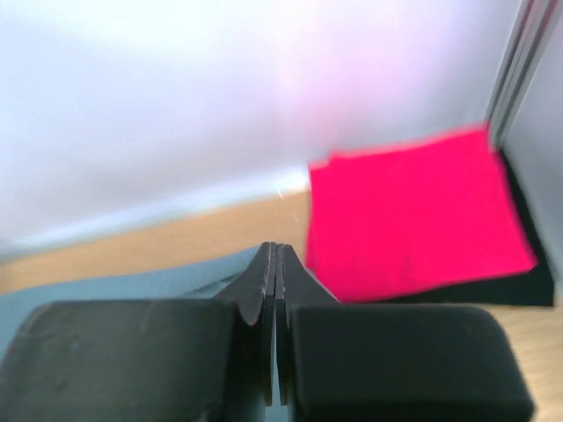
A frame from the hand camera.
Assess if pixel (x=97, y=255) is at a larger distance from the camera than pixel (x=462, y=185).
Yes
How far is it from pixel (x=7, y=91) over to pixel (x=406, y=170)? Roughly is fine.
51 cm
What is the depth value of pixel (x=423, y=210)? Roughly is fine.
43 cm
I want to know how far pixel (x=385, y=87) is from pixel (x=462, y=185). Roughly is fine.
17 cm
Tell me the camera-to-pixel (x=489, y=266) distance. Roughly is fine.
36 cm
